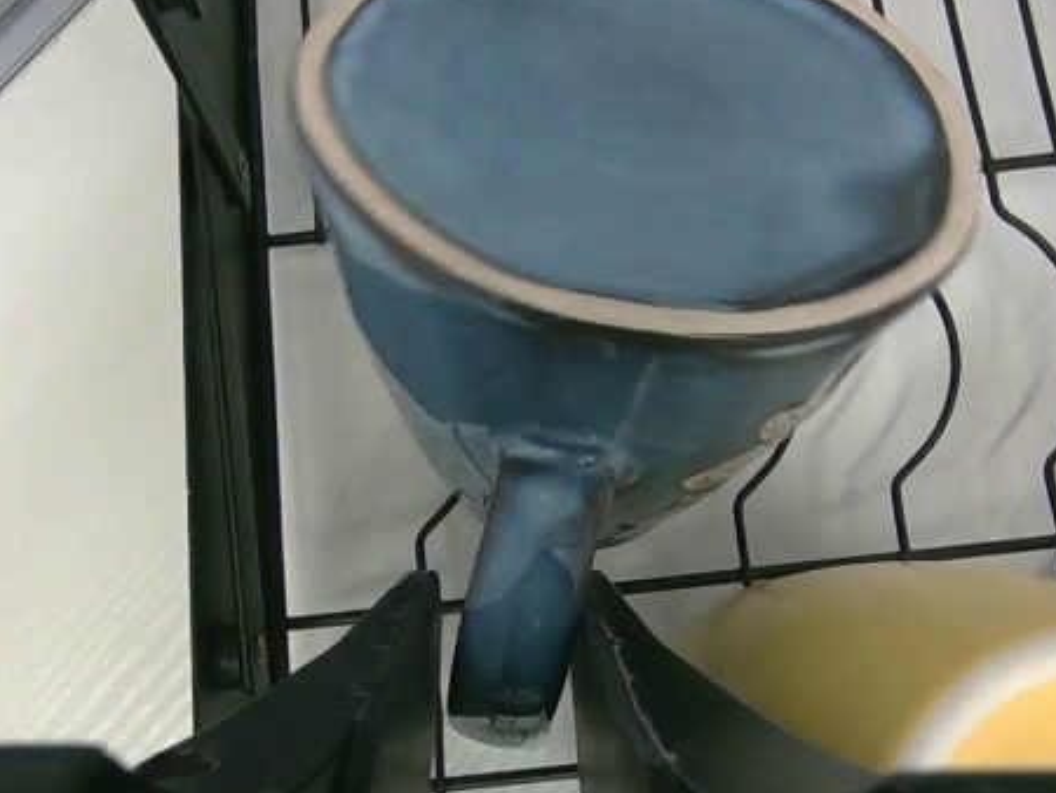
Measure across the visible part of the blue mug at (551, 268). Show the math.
Actual size ≈ 8.2 cm
Opposite edges: (301, 47), (758, 451)
Apparent size = √((758 − 301)² + (451 − 47)²) = 610 px
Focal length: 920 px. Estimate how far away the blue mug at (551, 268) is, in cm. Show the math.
Distance from the camera = focal length × actual size ÷ apparent size = 920 × 8.2 ÷ 610 = 12.4 cm
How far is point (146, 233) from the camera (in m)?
0.23
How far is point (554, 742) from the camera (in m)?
0.21
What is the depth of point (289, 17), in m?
0.24
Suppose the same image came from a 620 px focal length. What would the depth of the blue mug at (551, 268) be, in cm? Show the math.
Distance from the camera = focal length × actual size ÷ apparent size = 620 × 8.2 ÷ 610 = 8.3 cm
